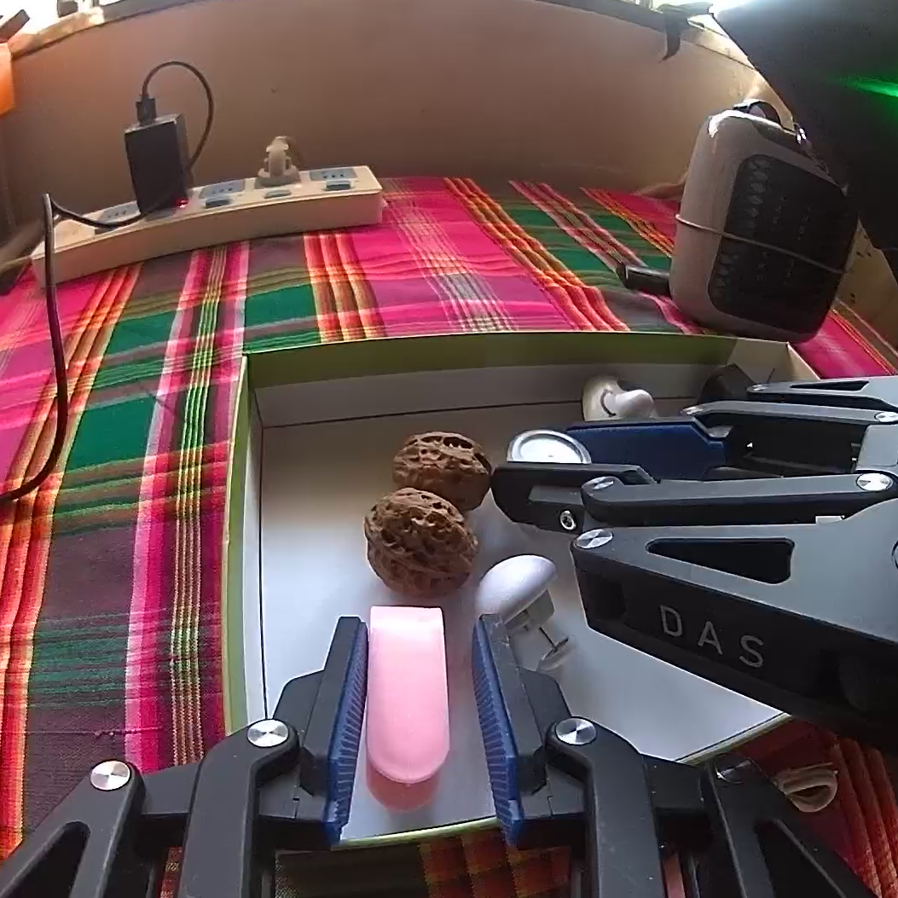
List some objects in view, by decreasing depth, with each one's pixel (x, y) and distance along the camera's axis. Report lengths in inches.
- white plug: [278, 169], 12.1 in
- white power strip: [325, 199], 11.8 in
- black power adapter: [160, 164], 10.5 in
- gray black speaker: [764, 235], 8.2 in
- shallow white box: [321, 428], 7.4 in
- brown walnut: [419, 544], 5.2 in
- pink eraser: [408, 728], 3.9 in

